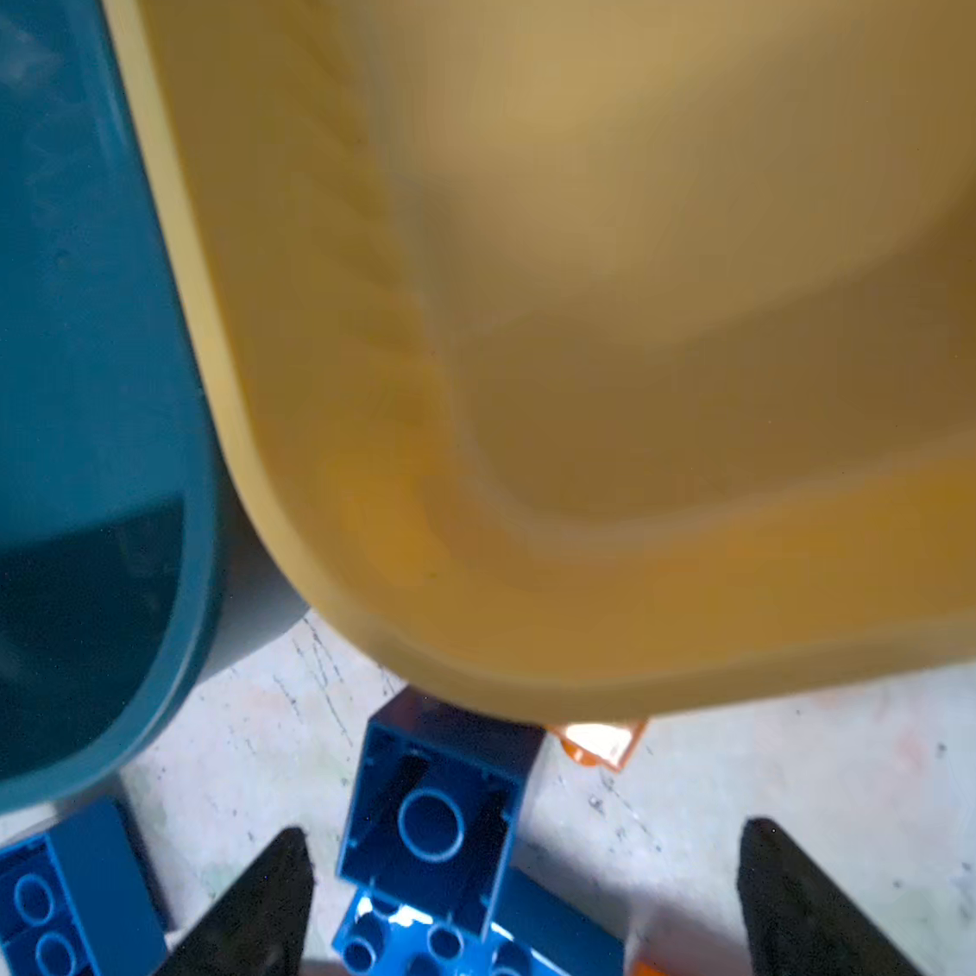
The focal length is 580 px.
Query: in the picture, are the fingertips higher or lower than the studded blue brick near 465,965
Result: higher
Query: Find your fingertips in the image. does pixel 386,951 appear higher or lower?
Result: lower
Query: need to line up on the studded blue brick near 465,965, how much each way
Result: left 1.1 cm and down 5.7 cm
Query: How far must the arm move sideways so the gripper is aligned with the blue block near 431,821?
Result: left 1.7 cm
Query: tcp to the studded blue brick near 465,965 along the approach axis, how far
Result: approx. 1.4 cm
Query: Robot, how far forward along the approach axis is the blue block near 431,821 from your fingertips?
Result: approx. 1.7 cm
